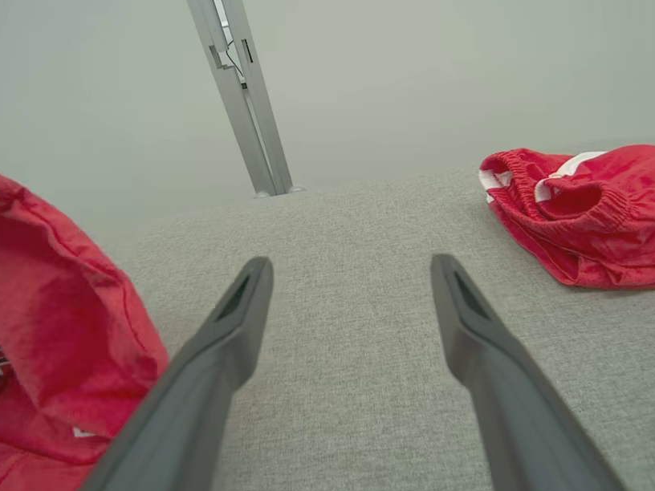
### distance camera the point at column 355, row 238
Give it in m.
0.330 meters.

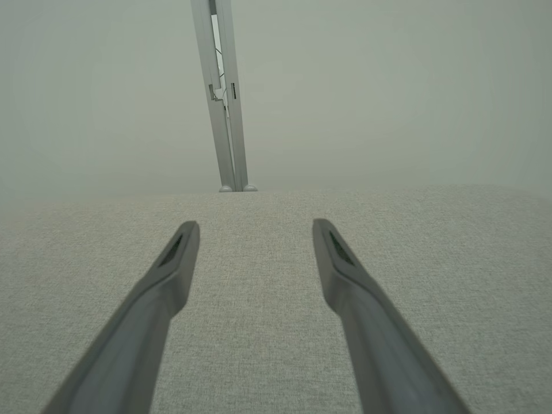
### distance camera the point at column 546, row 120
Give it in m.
0.661 meters.

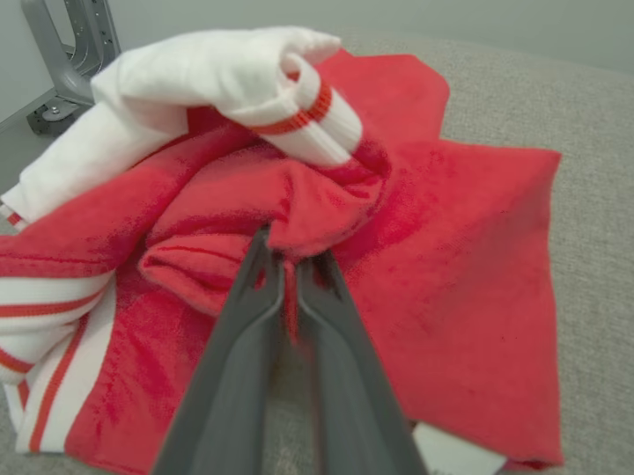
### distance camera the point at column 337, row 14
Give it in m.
0.629 meters.

